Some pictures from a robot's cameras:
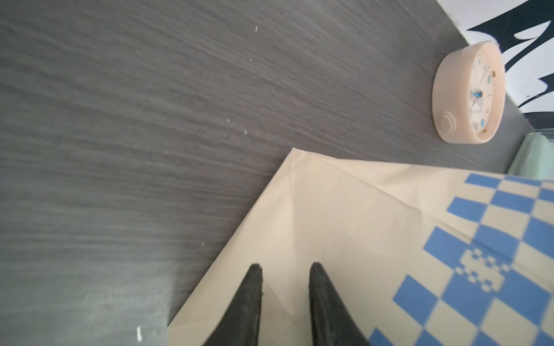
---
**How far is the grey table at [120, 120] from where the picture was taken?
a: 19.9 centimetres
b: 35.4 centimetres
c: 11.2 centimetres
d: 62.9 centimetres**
c: 11.2 centimetres

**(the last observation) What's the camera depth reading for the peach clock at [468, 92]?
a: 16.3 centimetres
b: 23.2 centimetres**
b: 23.2 centimetres

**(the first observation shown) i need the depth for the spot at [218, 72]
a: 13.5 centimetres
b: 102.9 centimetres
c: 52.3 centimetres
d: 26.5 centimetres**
a: 13.5 centimetres

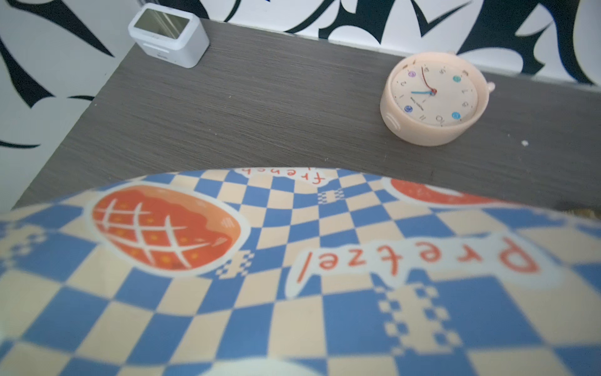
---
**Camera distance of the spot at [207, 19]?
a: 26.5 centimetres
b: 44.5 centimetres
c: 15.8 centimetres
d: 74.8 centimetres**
b: 44.5 centimetres

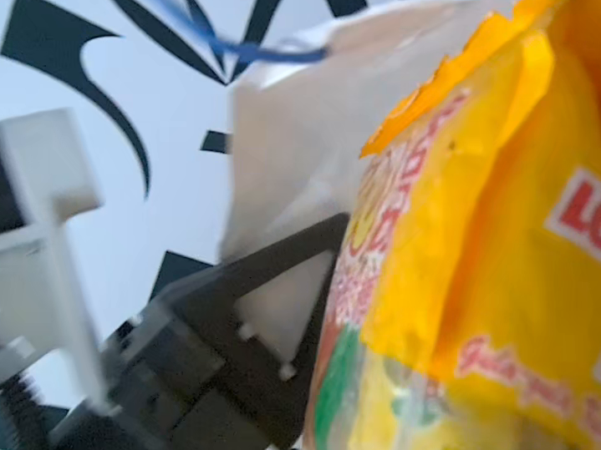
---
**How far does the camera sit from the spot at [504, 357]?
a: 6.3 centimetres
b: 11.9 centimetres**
a: 6.3 centimetres

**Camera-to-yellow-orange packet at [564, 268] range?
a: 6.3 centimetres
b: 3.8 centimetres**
a: 6.3 centimetres

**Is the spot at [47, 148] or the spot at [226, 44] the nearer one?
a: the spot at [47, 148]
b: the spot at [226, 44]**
a: the spot at [47, 148]

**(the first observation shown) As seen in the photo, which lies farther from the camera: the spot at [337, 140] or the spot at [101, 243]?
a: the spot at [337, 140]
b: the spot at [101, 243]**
a: the spot at [337, 140]

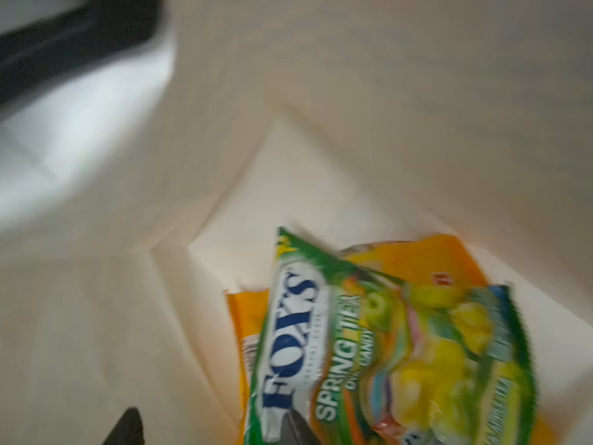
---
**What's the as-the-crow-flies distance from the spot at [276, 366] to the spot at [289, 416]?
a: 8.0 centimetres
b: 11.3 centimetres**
b: 11.3 centimetres

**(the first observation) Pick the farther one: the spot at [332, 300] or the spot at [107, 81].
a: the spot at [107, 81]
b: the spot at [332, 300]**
a: the spot at [107, 81]

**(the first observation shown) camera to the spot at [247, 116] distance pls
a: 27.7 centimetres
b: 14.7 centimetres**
b: 14.7 centimetres

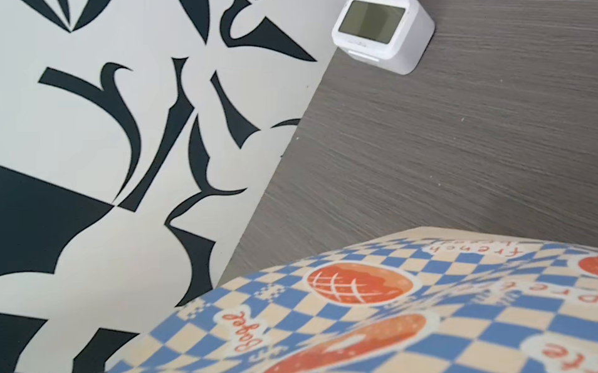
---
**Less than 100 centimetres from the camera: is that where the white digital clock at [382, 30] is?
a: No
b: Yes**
b: Yes

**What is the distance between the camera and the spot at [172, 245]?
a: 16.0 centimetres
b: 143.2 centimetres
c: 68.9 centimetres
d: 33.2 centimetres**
c: 68.9 centimetres

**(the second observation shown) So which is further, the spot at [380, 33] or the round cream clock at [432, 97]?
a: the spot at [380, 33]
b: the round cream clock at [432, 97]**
a: the spot at [380, 33]

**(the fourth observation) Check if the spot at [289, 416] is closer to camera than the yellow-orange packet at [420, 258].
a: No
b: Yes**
b: Yes

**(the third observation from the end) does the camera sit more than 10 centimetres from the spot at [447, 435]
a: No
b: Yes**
a: No

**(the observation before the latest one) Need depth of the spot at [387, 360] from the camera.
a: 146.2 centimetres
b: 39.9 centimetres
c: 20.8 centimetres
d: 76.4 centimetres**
c: 20.8 centimetres

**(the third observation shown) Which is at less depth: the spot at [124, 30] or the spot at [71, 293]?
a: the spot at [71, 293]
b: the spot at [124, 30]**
a: the spot at [71, 293]

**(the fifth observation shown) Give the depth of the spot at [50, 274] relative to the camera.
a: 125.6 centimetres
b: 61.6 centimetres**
b: 61.6 centimetres

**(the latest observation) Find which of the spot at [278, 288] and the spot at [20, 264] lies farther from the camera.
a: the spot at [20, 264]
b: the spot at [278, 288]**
a: the spot at [20, 264]

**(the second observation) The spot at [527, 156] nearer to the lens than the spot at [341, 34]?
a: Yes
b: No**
a: Yes

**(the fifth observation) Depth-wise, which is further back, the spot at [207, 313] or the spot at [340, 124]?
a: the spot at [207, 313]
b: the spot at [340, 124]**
b: the spot at [340, 124]

